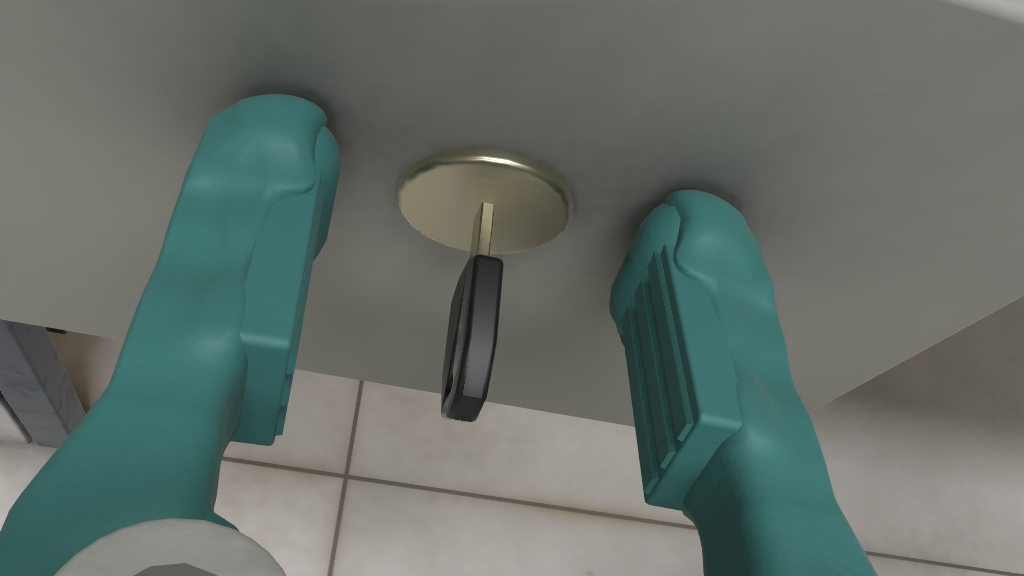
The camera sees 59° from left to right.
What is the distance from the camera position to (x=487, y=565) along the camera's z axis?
0.77 metres

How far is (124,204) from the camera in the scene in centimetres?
13.7

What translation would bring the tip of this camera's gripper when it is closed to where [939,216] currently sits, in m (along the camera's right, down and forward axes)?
(0.062, 0.000, 0.000)

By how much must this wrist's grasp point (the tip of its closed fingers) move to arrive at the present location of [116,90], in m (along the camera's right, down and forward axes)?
(-0.046, -0.015, -0.010)

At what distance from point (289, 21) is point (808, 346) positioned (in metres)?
0.11

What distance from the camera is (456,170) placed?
11.9 centimetres

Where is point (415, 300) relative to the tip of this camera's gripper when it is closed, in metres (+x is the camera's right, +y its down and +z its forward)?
(-0.013, 0.012, 0.036)

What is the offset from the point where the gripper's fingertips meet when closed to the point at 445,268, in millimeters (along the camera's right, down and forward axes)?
(-7, 6, 25)

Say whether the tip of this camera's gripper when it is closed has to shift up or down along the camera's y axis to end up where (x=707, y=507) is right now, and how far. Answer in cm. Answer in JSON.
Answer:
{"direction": "down", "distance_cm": 3.3}

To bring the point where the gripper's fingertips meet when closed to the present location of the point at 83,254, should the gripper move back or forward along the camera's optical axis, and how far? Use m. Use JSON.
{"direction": "forward", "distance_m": 0.030}

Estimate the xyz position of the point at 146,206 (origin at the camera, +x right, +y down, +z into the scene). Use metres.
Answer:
(-0.056, -0.012, 0.137)

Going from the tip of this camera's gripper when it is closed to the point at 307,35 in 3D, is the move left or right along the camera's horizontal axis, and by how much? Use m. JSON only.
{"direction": "left", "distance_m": 0.019}

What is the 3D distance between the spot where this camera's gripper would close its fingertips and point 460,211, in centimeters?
0.6

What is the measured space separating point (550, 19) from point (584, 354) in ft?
0.29

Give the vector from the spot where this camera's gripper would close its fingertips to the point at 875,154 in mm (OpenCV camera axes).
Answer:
(49, -7, -11)

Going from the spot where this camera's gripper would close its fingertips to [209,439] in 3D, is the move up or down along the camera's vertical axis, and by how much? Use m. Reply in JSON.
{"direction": "down", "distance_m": 0.022}

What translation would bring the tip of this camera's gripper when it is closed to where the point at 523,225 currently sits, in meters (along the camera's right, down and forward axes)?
(0.005, 0.000, 0.007)

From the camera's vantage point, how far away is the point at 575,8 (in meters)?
0.09

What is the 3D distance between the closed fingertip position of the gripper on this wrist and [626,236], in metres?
0.02

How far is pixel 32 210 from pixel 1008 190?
0.466 ft
